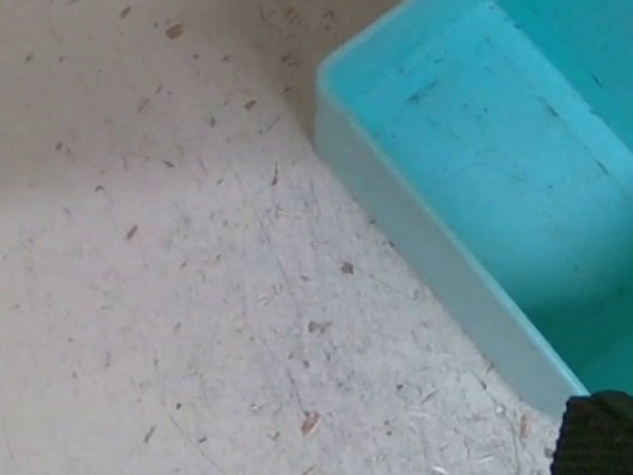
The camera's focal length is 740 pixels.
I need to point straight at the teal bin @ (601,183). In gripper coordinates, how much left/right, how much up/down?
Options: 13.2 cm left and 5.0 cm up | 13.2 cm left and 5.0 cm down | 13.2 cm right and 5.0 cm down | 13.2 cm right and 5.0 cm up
13.2 cm right and 5.0 cm down
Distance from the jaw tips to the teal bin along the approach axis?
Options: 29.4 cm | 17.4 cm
17.4 cm
